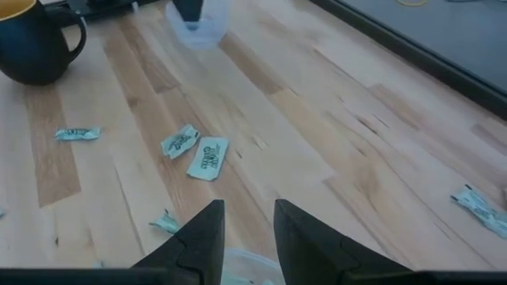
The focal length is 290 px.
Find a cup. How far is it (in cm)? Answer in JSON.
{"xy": [19, 34], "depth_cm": 38.9}
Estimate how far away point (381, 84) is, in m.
0.410
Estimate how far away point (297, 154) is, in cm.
34.5
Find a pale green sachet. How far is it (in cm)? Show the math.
Location: (204, 169)
Edges: (196, 153), (222, 162)
Size in pixels = √((222 - 196)² + (162 - 153)²) = 28 px
True size ≈ 3.3 cm
Distance from the camera = focal length × true size / size in pixels = 290 × 3.3 / 28 = 34.2 cm
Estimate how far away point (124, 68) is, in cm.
47.1
